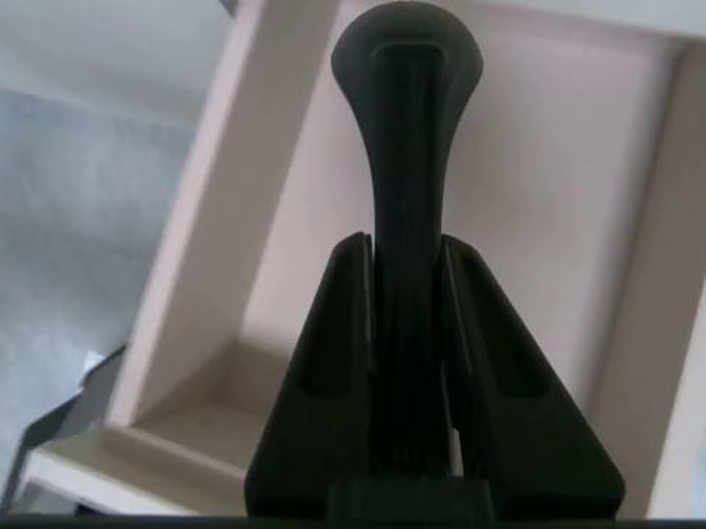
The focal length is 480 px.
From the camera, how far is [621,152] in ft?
1.360

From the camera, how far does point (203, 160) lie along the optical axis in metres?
0.340

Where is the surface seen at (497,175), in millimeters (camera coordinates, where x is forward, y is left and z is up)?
(436, -132, 82)

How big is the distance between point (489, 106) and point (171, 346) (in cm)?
34.4

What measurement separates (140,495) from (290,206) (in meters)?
0.274

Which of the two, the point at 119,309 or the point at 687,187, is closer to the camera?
the point at 687,187

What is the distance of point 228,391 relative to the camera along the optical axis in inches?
18.57

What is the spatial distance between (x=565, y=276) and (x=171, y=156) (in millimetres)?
782

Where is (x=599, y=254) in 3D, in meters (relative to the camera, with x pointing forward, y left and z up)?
(0.414, -0.216, 0.009)

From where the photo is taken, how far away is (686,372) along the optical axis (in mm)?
271

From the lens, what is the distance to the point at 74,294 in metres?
0.946

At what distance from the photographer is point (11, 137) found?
1003 mm

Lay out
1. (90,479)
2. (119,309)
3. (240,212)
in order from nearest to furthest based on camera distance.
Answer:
(90,479) < (240,212) < (119,309)

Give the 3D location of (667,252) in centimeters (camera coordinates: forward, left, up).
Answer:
(33.0, -22.1, 0.9)

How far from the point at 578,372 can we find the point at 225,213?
0.328m

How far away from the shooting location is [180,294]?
0.352 meters

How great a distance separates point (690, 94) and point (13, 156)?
1156mm

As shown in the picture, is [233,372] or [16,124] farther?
[16,124]

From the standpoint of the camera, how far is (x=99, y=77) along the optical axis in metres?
0.628

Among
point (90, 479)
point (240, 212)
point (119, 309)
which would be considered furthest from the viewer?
point (119, 309)

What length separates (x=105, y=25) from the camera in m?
0.442

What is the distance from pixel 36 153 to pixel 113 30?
695 millimetres

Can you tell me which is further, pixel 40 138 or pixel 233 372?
pixel 40 138
